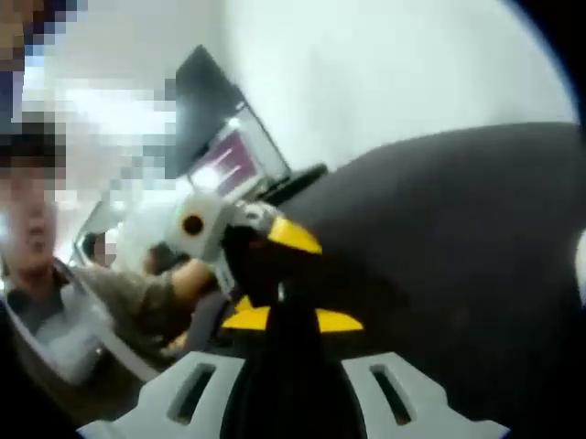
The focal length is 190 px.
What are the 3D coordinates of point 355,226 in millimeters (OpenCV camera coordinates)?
(78, 6, 232)

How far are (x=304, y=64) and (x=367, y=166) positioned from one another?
2.150ft

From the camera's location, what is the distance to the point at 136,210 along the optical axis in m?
2.258

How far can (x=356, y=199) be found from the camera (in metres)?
0.311

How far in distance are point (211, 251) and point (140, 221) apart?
118.26 inches

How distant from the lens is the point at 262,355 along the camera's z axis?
61mm

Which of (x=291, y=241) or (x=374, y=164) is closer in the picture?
(x=291, y=241)

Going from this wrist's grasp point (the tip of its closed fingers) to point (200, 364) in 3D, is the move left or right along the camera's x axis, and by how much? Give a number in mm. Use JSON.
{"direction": "left", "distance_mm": 44}

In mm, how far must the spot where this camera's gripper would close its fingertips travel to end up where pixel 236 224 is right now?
117

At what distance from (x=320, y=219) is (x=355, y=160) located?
0.458 meters

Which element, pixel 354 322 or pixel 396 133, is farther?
pixel 396 133

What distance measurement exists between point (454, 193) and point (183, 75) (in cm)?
96.6

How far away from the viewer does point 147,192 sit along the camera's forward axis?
2330 millimetres

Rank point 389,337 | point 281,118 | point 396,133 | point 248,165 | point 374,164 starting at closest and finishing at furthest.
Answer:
point 389,337, point 374,164, point 396,133, point 248,165, point 281,118

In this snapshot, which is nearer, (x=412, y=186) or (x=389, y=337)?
(x=389, y=337)

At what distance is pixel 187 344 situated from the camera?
0.186 metres

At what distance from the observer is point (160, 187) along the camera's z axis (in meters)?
2.393

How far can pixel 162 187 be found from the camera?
2.397 metres

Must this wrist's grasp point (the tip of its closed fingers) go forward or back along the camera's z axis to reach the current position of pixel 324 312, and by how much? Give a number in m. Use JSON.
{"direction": "back", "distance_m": 0.028}

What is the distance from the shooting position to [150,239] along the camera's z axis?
7.545 ft

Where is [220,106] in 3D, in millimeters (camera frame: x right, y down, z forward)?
(-281, -445, 620)

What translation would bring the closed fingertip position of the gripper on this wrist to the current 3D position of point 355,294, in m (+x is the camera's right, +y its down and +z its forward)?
(0.036, 0.000, 0.006)

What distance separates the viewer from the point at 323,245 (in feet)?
0.783

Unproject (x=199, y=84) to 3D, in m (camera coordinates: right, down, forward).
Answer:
(-0.377, -0.551, 0.571)

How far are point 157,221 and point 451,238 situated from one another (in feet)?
10.199

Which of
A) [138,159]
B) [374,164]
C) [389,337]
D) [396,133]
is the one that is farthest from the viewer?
[138,159]

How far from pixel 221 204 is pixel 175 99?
0.832 m
